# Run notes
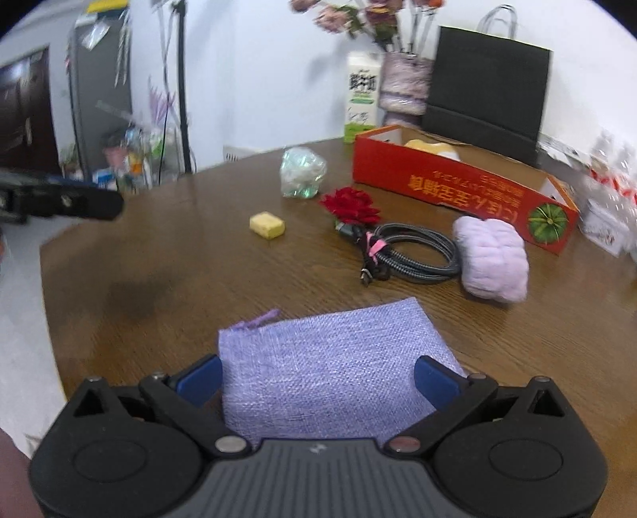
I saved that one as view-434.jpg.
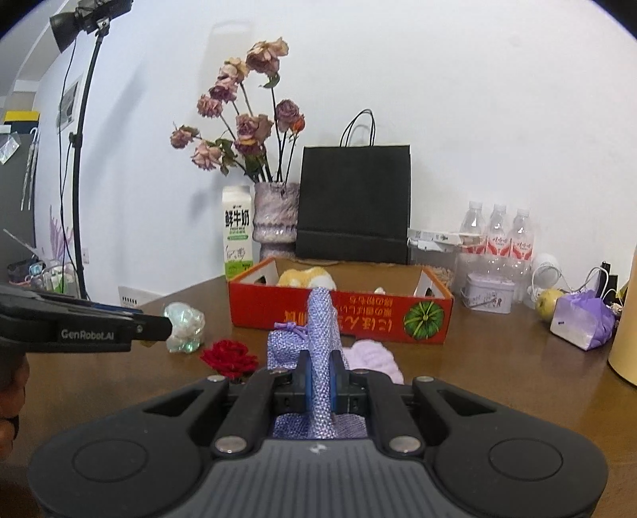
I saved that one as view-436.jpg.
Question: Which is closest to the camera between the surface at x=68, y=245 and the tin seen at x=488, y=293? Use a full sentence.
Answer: From the camera's viewpoint, the closer of the surface at x=68, y=245 and the tin seen at x=488, y=293 is the tin seen at x=488, y=293.

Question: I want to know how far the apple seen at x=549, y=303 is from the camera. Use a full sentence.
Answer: Looking through the camera, the apple seen at x=549, y=303 is about 44.3 cm away.

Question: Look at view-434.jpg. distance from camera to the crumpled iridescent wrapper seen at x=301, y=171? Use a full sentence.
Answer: Along the camera's viewing axis, the crumpled iridescent wrapper seen at x=301, y=171 is 33.3 cm out.

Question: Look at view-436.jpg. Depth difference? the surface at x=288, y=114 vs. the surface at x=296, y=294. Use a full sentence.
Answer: Behind the surface at x=296, y=294, at a greater camera distance, sits the surface at x=288, y=114, by 12.8 cm.

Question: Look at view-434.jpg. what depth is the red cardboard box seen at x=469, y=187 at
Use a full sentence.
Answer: As far as I can tell, the red cardboard box seen at x=469, y=187 is 32.9 cm from the camera.

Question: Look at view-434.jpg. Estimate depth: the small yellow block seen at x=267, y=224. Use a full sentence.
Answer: As far as I can tell, the small yellow block seen at x=267, y=224 is 27.8 cm from the camera.

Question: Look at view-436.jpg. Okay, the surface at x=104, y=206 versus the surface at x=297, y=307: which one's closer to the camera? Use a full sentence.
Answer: From the camera's viewpoint, the closer of the surface at x=104, y=206 and the surface at x=297, y=307 is the surface at x=297, y=307.

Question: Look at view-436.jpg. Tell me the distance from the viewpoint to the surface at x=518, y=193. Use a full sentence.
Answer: The distance between the lens and the surface at x=518, y=193 is 56.8 cm.

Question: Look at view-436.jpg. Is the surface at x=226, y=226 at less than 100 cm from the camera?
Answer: Yep.

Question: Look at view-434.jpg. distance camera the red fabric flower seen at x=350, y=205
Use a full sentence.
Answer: The red fabric flower seen at x=350, y=205 lies at roughly 28.5 cm from the camera.

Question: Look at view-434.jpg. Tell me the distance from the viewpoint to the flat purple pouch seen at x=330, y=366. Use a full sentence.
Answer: The distance between the camera and the flat purple pouch seen at x=330, y=366 comes out to 16.8 cm.

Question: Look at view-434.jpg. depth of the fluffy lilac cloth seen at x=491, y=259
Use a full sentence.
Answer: From the lens, the fluffy lilac cloth seen at x=491, y=259 is about 19.5 cm away.

